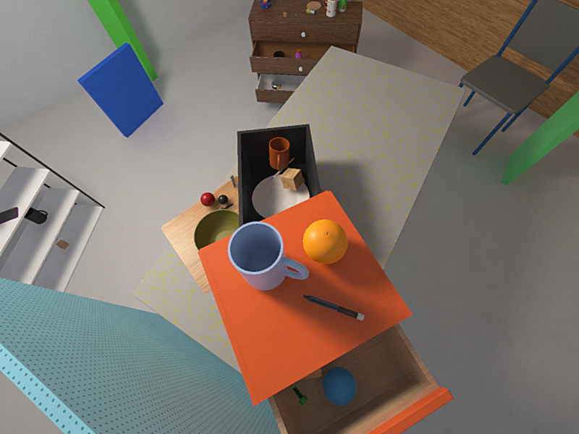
Q: I'd like the distance from the camera to the plate at <276, 197>.
A: 3.3 ft
Q: I'd like the distance from the camera to the pen at <334, 307>.
A: 1.3 ft
Q: I'd like the distance from the camera to the mug at <279, 155>.
A: 3.1 ft
Q: I'd like the distance from the camera to the spot at <273, 155>.
A: 3.2 ft
Q: I'd like the distance from the camera to the spot at <224, 157>.
A: 7.5 ft
Q: I'd like the distance from the camera to the spot at <230, 145>.
A: 7.7 ft
